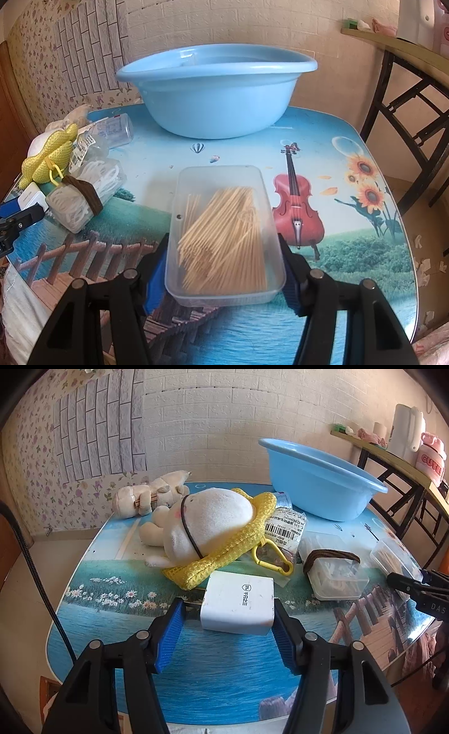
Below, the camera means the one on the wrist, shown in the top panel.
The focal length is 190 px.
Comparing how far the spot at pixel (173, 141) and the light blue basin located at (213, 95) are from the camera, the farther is the spot at pixel (173, 141).
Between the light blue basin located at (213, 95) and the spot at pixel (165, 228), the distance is 5 in.
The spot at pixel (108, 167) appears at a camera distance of 6 in.
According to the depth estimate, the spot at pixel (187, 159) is 8 in from the camera.
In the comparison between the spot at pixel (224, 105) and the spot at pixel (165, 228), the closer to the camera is the spot at pixel (165, 228).
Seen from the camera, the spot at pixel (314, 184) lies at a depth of 7 in.
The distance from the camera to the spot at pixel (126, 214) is 6 in.
